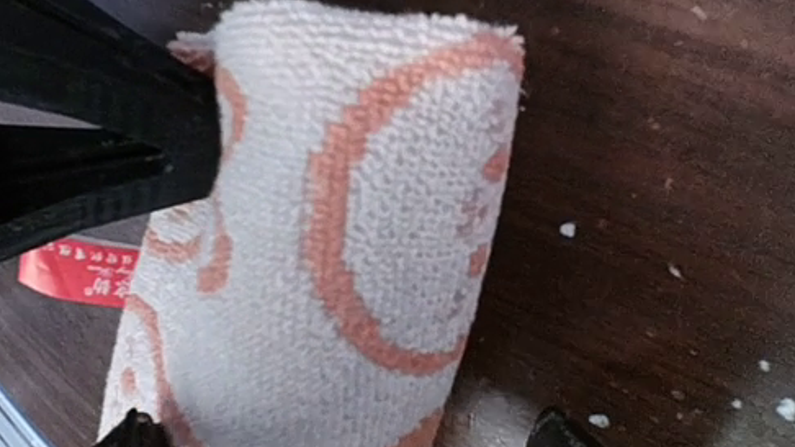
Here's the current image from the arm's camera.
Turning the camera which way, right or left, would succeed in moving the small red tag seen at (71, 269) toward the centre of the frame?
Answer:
Left.
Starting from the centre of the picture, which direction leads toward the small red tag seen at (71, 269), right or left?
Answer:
Left.
